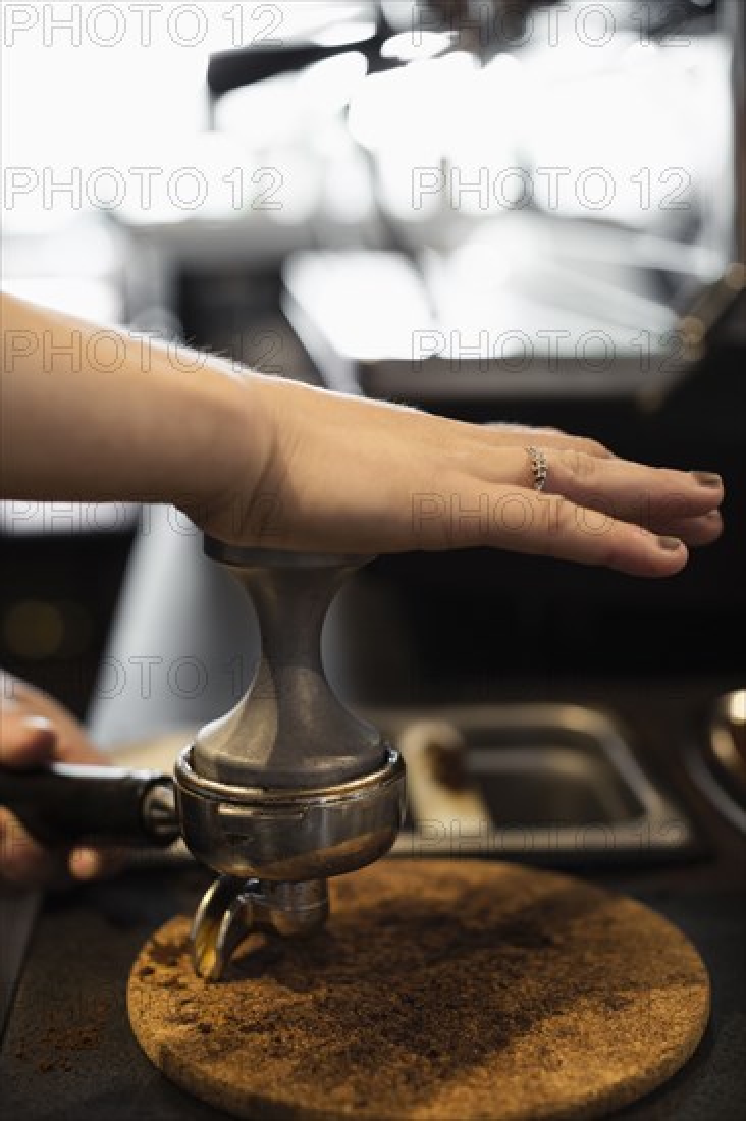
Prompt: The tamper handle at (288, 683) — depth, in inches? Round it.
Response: 25

